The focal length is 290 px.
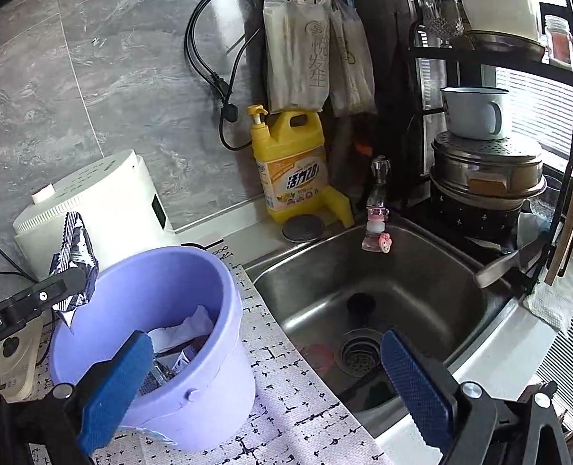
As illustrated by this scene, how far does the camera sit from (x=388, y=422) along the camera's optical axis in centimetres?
24.3

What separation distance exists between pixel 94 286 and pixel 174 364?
12.6cm

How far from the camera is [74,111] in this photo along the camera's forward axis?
0.371m

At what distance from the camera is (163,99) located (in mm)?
446

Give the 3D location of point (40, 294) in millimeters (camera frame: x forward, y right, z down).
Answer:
(131, -154, 37)

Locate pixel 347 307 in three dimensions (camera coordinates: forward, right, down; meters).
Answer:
(0.561, 0.124, 0.148)

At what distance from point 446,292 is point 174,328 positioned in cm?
44.6

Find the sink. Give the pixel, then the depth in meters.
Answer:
[431,264], 0.484 meters

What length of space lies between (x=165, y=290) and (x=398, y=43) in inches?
23.15

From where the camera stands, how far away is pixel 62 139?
1.242 ft

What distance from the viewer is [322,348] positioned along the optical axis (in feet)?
1.695

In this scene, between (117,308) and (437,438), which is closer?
(437,438)

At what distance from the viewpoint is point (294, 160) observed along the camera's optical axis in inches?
20.98

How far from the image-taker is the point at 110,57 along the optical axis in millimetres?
364

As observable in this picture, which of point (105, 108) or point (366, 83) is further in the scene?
point (366, 83)

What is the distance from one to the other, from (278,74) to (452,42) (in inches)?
12.46

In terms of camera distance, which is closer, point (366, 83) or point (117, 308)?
point (117, 308)

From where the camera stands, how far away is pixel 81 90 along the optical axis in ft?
1.189
